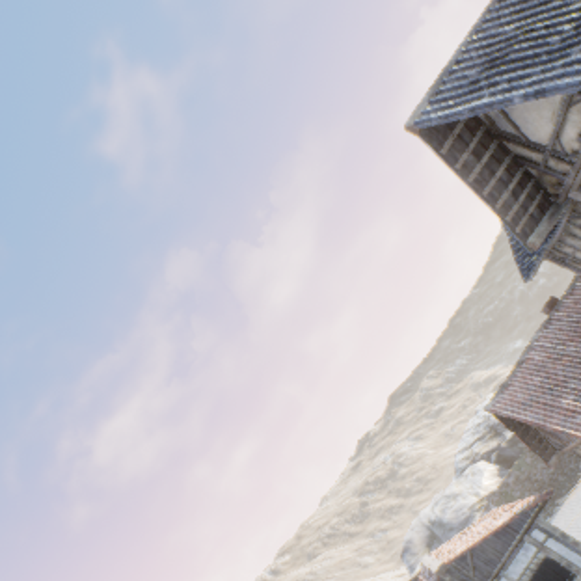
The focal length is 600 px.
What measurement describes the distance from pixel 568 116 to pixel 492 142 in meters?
1.69

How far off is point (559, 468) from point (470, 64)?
106 ft

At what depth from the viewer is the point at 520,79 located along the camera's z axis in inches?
433

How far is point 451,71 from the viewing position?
12.8 metres

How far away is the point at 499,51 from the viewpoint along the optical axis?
1206 cm

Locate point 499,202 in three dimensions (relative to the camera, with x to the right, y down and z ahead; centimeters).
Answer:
(413, -164, 1335)

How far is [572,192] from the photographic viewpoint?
13533mm

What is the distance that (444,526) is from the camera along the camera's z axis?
132 ft

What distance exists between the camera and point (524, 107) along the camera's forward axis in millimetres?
12258

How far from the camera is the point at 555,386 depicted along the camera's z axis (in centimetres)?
2065

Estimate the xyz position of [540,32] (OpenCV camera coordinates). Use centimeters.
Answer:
(405, -417, 1154)

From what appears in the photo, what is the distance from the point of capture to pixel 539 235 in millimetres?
13685

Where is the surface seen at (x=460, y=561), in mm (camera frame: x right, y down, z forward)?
(5465, 8986, 19336)

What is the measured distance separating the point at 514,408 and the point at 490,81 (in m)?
13.0

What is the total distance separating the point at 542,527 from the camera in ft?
63.8
